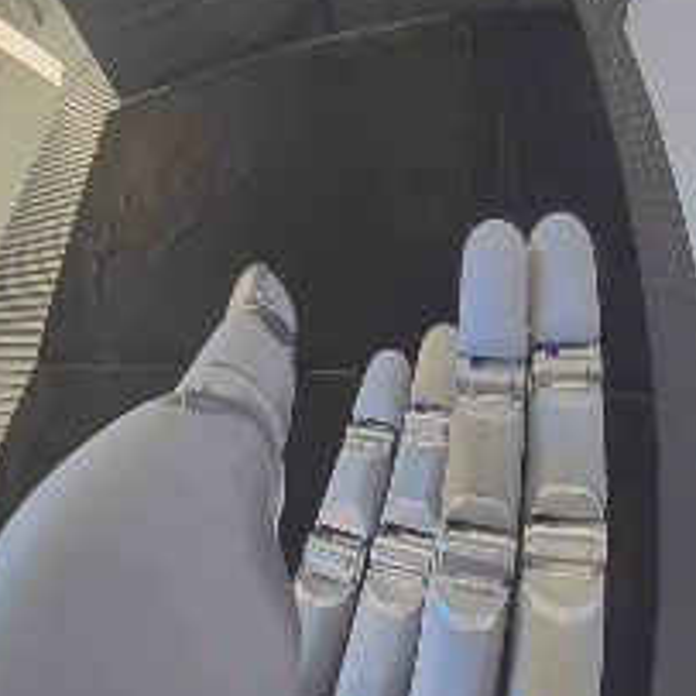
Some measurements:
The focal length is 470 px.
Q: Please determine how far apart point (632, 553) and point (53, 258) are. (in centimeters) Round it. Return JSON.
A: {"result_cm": 143}
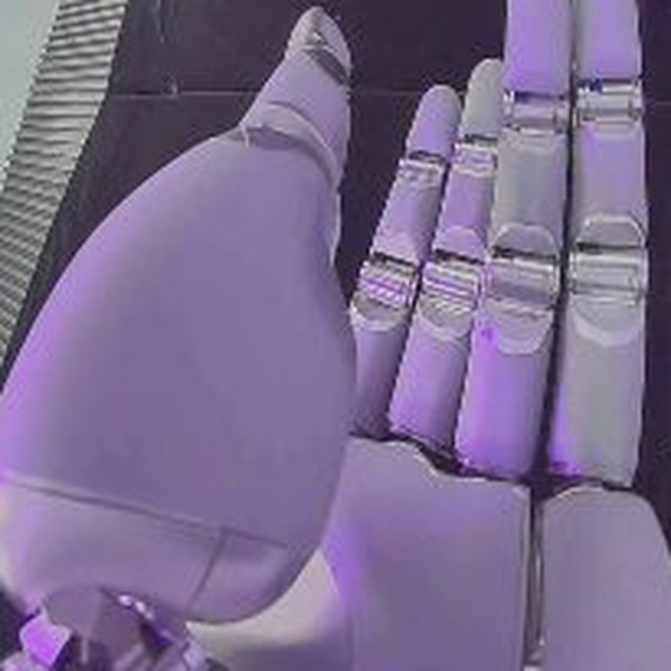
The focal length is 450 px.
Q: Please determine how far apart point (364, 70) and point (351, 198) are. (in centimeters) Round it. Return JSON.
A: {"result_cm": 19}
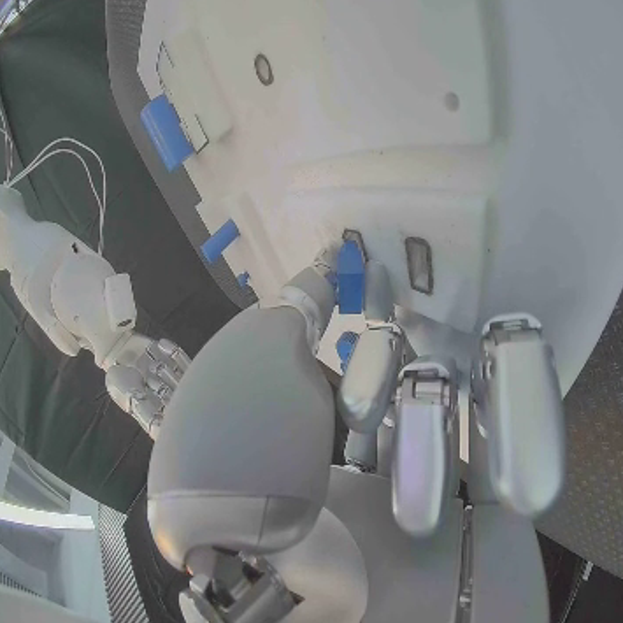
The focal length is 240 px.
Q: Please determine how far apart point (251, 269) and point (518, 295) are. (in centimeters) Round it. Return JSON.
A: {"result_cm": 25}
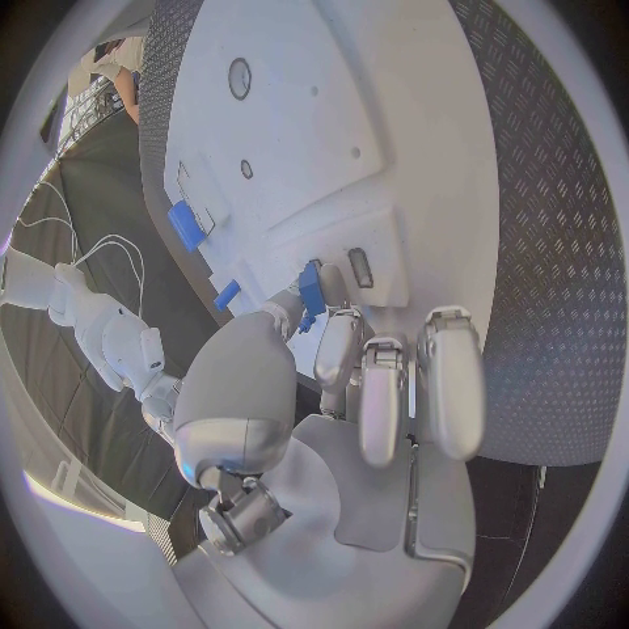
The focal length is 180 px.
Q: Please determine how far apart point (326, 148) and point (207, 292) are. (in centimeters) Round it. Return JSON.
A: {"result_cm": 50}
